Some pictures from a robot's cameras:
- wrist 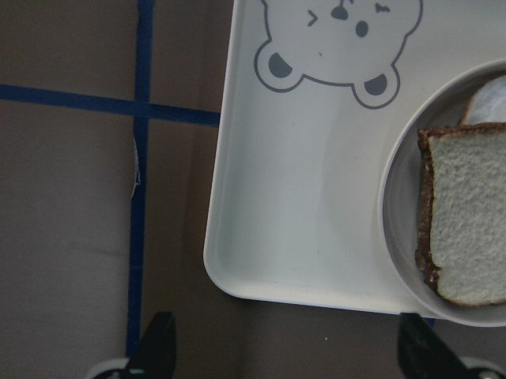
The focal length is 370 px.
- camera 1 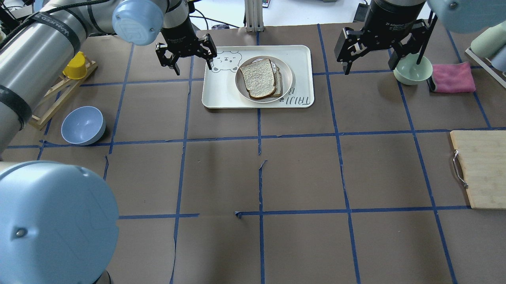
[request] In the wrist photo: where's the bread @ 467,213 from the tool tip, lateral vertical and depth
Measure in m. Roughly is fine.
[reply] right 0.13 meters; up 0.03 meters; forward 0.09 meters
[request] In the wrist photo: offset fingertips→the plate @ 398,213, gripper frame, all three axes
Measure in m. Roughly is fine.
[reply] right 0.10 meters; up 0.03 meters; forward 0.12 meters
